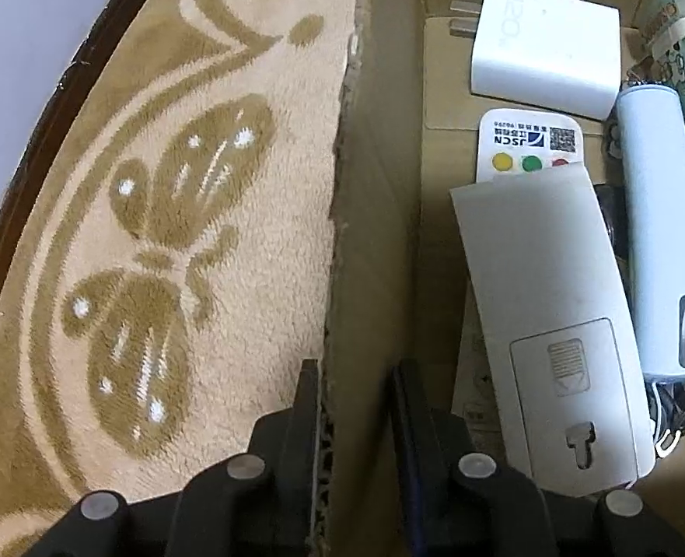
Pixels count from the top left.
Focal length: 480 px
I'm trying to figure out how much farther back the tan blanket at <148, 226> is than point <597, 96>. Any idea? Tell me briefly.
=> Something like 8.7 cm.
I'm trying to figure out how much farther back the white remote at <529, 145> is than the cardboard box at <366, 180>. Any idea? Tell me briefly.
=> Something like 6.9 cm.
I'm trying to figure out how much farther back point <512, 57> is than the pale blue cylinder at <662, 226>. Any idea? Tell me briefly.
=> Something like 3.0 cm.
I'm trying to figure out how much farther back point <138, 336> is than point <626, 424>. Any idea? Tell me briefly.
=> Something like 10.5 cm.
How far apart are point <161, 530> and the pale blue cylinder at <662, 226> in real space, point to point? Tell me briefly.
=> Straight line: 16.1 cm.
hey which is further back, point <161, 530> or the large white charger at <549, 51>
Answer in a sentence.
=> The large white charger at <549, 51> is farther.
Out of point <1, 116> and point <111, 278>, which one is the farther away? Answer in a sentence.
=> It would be point <1, 116>.
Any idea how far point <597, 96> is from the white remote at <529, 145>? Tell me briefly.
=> Close to 3.7 cm.
